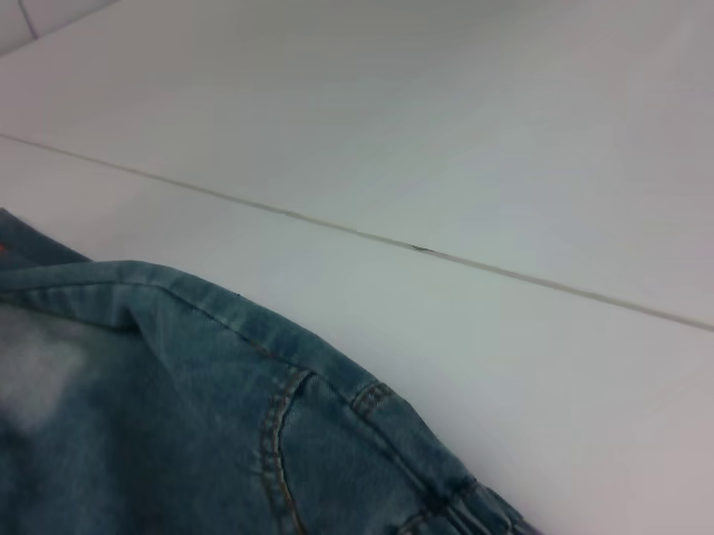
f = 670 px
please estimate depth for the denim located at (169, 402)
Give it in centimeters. The depth is 36.4 centimeters.
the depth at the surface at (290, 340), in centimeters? Looks like 37.2 centimeters.
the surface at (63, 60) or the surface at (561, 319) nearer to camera Should be the surface at (561, 319).
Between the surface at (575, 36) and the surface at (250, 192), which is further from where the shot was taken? The surface at (575, 36) is the farther one.
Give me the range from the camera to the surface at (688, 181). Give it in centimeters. Roughly 47.5 centimeters.
